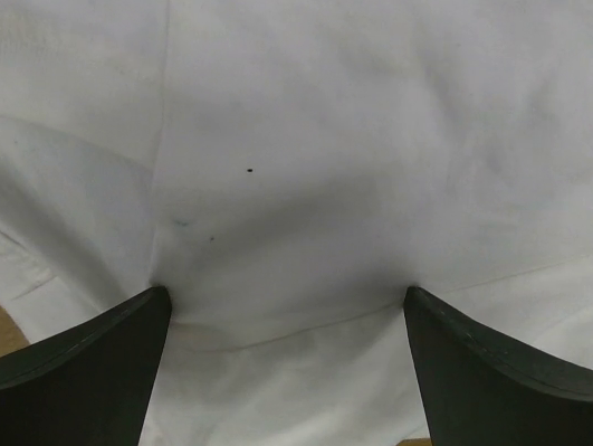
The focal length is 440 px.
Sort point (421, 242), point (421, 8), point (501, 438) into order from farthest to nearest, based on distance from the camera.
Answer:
point (421, 242)
point (421, 8)
point (501, 438)

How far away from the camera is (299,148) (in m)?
0.128

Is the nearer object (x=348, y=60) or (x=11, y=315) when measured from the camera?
(x=348, y=60)

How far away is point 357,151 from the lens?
12.9cm

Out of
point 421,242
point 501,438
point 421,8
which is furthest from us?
point 421,242

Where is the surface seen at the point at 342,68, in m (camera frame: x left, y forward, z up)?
(-0.013, 0.122, 0.043)

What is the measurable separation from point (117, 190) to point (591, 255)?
158mm

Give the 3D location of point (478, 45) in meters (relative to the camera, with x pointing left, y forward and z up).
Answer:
(-0.050, 0.121, 0.049)

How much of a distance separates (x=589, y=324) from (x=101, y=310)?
0.577ft

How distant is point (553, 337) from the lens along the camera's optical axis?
0.156 m

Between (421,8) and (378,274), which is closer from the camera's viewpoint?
(421,8)

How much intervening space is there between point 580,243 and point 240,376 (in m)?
0.129

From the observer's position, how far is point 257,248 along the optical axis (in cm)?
14.0

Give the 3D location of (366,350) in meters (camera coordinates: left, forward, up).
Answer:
(-0.026, 0.160, -0.047)

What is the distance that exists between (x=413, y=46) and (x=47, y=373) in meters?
0.116

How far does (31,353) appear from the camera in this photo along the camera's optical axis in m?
0.089

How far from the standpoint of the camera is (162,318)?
0.142 meters

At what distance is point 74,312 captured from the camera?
0.155 meters

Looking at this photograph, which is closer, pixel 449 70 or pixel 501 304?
pixel 449 70

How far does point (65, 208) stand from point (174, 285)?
0.041m

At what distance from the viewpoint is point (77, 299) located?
6.01 inches

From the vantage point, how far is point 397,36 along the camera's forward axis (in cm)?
12.0
